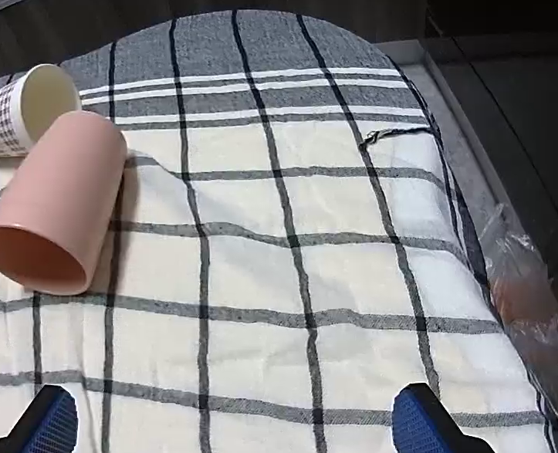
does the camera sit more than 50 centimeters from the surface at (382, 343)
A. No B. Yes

A.

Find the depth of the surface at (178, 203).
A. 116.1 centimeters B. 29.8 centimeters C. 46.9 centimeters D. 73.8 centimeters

B.

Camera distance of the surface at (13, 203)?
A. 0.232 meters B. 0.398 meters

A.

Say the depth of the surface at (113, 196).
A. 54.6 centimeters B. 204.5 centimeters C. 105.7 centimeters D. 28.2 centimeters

D.

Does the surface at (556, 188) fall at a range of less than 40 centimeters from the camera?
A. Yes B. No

B.

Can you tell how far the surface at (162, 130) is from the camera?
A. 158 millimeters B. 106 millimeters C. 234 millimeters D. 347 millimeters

D.

